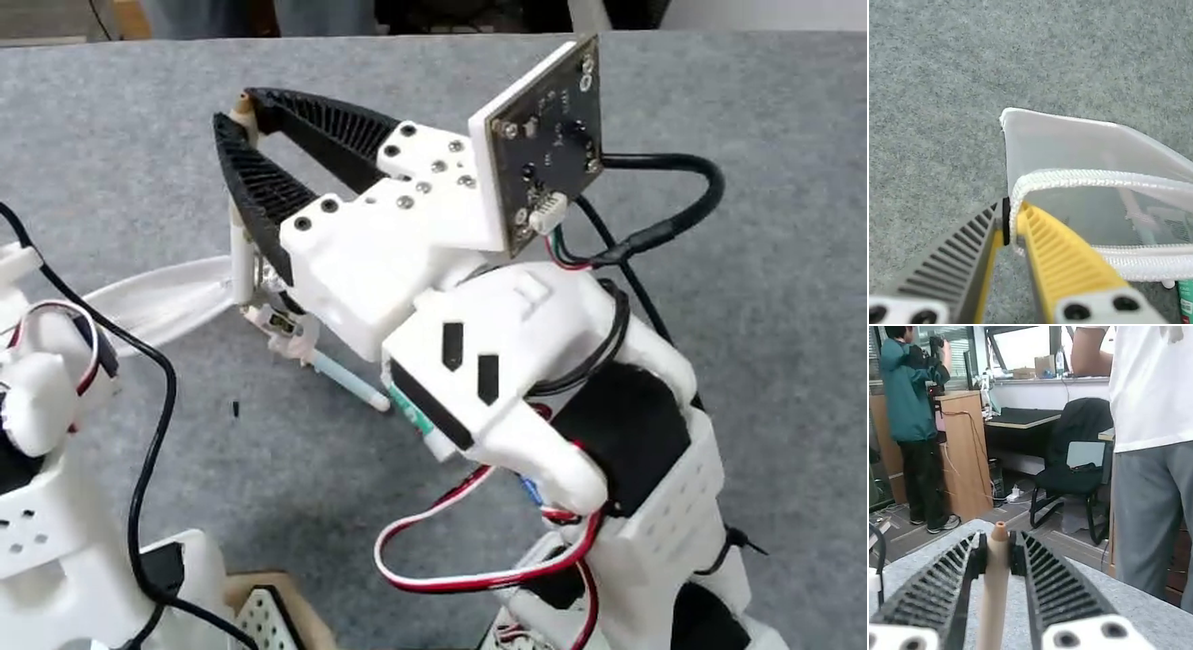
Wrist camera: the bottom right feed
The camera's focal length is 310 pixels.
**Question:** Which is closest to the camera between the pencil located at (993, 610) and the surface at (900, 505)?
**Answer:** pencil located at (993, 610)

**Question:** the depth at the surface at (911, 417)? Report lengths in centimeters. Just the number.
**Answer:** 188.1

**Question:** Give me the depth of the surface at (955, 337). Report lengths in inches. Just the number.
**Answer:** 110.9

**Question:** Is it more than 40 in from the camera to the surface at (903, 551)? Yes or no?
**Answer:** yes

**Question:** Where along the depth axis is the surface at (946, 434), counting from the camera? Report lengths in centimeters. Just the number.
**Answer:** 201.0

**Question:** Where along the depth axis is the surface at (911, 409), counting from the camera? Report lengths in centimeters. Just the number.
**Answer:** 186.8

